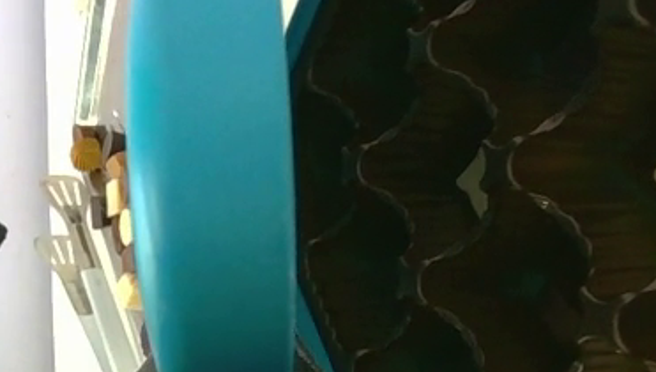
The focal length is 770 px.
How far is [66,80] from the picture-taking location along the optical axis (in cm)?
82.3

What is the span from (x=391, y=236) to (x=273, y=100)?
19.0cm

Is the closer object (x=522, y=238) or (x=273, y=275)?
(x=273, y=275)

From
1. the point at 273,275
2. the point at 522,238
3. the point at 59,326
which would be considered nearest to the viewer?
the point at 273,275

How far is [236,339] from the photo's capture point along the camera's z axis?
0.067 meters

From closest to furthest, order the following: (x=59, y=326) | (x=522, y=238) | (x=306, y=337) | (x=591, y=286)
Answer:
(x=591, y=286), (x=522, y=238), (x=306, y=337), (x=59, y=326)

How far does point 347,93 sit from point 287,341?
18.8cm

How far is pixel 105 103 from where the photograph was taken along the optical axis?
2.160 feet

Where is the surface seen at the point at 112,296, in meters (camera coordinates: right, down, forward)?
(-0.189, 0.096, 0.646)

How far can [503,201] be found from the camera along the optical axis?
20.2cm

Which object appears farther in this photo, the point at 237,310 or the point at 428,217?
the point at 428,217

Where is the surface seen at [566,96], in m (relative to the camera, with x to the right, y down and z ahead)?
(0.059, -0.022, 0.201)

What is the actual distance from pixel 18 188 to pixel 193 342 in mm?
925

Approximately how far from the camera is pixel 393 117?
24.7 cm

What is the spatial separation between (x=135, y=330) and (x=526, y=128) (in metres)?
0.452

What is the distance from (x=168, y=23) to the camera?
2.50 inches

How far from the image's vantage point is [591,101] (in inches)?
7.34

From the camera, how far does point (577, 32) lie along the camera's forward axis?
0.688ft

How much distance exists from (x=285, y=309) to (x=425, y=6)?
183mm

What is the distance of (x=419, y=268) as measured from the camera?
216 mm

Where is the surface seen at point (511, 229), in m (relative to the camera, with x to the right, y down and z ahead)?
(0.047, 0.012, 0.206)

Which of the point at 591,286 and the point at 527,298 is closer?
the point at 591,286

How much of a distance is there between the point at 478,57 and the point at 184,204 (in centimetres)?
16.4
